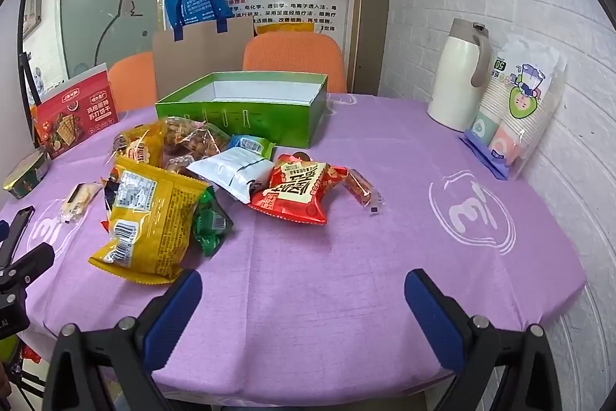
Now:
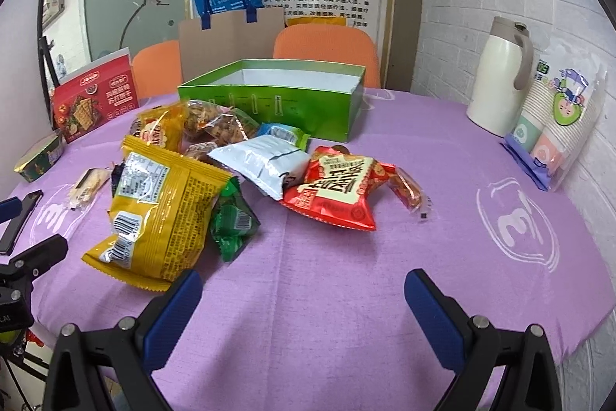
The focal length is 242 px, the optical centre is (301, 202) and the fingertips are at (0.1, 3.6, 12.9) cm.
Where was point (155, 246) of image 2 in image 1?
[150, 246]
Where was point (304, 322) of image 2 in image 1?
[272, 302]
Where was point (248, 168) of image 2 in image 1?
[221, 178]
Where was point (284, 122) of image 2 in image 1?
[252, 133]
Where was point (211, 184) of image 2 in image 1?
[191, 193]
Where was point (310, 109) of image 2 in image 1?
[274, 120]
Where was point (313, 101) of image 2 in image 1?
[276, 113]
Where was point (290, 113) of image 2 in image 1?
[257, 124]
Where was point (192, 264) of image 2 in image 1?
[180, 259]
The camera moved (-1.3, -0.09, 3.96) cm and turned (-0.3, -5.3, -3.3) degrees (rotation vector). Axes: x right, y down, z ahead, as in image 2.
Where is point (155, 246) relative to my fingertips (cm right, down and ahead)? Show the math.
In image 1: (150, 246)
Lens distortion: too large to triangulate
Depth by eye ~ 12.9 cm
Right of the camera ~ -9.1 cm
Down from the camera ~ 2.7 cm
From the fingertips = (right, down, depth) - fingertips = (-9.1, 2.7, 12.9) - (0.1, 3.6, 12.9) = (-9.2, -0.9, 0.0) cm
Between the fingers? no
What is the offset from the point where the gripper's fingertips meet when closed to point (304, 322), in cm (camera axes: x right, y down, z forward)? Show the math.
In image 1: (272, 302)
Lens distortion: too large to triangulate
Depth by eye ~ 14.2 cm
Right of the camera ~ 0.2 cm
Down from the camera ~ 7.8 cm
From the fingertips = (right, down, depth) - fingertips = (0.2, 7.8, 14.2) - (0.1, 3.6, 12.9) = (0.1, 4.2, 1.3) cm
Between the fingers? no
